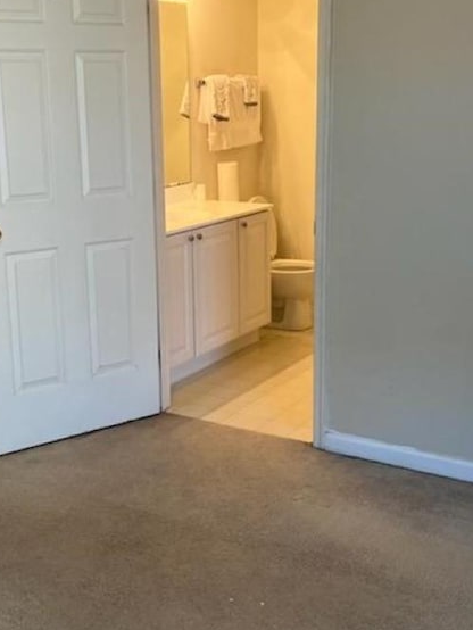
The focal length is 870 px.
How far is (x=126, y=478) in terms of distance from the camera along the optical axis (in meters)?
3.39

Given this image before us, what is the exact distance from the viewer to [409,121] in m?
3.14

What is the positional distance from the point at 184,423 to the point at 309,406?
616 mm

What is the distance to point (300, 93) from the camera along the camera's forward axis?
18.2 feet

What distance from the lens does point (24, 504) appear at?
317 centimetres

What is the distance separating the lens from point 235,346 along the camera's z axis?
4993 mm

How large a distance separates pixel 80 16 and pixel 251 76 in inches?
87.3

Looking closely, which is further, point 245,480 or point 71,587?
point 245,480

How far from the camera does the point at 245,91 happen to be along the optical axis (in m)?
5.33

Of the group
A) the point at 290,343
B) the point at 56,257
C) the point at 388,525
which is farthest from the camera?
the point at 290,343

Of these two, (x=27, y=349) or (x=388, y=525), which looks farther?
(x=27, y=349)

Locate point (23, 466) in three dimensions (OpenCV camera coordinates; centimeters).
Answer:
(-85, 61, 348)

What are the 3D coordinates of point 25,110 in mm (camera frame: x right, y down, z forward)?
(-822, -795, 3354)

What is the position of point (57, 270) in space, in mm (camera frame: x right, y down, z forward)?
(-740, -186, 3577)

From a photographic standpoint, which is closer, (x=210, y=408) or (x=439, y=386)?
(x=439, y=386)

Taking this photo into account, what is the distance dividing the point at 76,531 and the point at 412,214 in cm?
165

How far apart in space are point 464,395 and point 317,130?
1.15 m

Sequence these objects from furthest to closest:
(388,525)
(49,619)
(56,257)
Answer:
1. (56,257)
2. (388,525)
3. (49,619)

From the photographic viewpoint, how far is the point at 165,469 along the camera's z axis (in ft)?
11.4

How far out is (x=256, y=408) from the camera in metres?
4.13

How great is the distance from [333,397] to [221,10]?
2.75 meters

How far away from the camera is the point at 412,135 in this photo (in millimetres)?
3151

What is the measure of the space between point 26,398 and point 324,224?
4.65 feet
